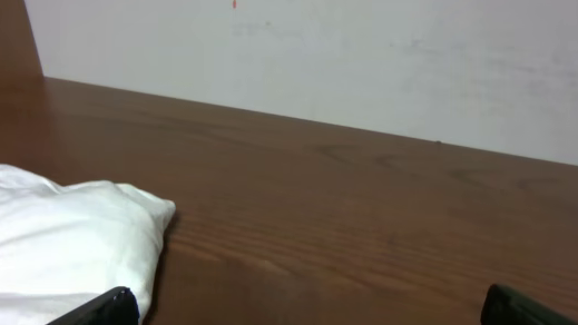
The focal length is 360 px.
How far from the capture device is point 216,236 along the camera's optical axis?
0.352 meters

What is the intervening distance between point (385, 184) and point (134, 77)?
46.3 cm

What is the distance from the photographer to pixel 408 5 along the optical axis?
1.688 ft

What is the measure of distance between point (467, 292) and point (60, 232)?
34.4cm

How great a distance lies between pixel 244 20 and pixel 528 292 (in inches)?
19.99

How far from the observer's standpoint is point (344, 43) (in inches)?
21.78

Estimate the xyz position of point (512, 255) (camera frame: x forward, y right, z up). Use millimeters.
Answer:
(371, 239, -99)

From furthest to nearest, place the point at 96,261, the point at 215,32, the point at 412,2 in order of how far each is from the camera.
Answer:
the point at 215,32, the point at 412,2, the point at 96,261

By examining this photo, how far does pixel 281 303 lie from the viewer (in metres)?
0.293

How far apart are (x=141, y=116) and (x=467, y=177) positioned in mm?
496

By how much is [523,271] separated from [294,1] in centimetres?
45.6

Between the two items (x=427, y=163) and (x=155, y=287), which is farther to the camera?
(x=427, y=163)

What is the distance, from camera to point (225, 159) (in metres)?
0.482

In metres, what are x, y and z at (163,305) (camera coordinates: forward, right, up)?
(0.279, -0.098, -0.111)

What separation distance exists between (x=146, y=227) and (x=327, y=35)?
0.394 meters

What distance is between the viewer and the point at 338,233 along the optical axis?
37.5cm

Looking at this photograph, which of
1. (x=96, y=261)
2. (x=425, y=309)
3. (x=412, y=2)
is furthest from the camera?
(x=412, y=2)

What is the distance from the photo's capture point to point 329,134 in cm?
58.8

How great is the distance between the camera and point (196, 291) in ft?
0.967

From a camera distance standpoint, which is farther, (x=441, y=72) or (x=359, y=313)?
(x=441, y=72)

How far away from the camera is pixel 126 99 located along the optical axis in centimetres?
62.0

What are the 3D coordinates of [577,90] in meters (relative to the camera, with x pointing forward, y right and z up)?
(0.528, 0.436, 0.109)

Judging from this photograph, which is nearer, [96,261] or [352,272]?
[96,261]
